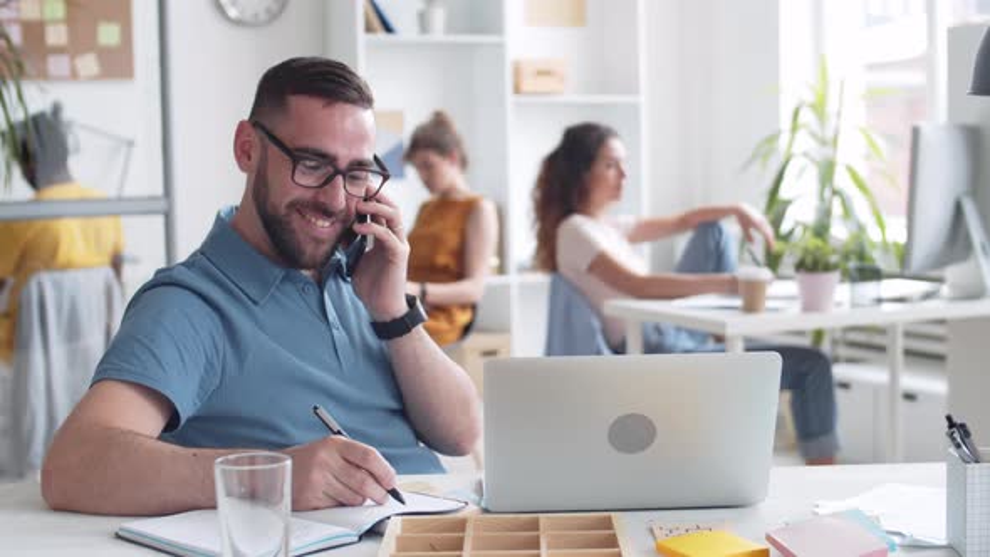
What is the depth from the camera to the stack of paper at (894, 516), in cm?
164.9
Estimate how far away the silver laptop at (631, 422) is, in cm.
160.6
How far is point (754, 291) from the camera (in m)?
3.562
